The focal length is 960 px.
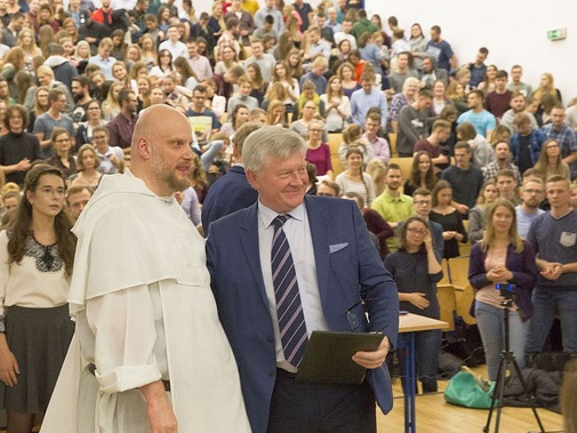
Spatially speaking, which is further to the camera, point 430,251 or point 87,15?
point 87,15

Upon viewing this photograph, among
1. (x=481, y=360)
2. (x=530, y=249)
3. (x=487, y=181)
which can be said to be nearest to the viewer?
(x=530, y=249)

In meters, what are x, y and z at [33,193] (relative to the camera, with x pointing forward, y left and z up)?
(4.30, 1.16, 0.10)

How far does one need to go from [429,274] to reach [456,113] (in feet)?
19.4

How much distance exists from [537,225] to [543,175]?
12.9ft

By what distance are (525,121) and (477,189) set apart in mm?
2130

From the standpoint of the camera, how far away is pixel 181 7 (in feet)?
67.5

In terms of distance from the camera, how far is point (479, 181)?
410 inches

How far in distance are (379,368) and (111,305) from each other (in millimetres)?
904

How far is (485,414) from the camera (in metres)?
6.54

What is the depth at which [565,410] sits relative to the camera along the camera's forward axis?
1.33 m

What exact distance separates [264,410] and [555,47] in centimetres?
1374

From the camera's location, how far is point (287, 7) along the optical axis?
18.2 meters

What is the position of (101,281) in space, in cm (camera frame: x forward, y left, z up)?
(270, 53, -19)

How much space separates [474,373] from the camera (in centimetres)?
791

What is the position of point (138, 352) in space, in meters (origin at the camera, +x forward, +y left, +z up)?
(2.66, 0.42, -0.38)

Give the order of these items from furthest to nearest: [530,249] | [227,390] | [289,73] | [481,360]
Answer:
[289,73]
[481,360]
[530,249]
[227,390]

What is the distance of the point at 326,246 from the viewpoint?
3.06m

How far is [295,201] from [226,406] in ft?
2.22

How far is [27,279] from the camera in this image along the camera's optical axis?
4.31 m

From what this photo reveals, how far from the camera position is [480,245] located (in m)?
6.67

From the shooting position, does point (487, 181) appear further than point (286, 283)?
Yes

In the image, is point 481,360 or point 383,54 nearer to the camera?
point 481,360
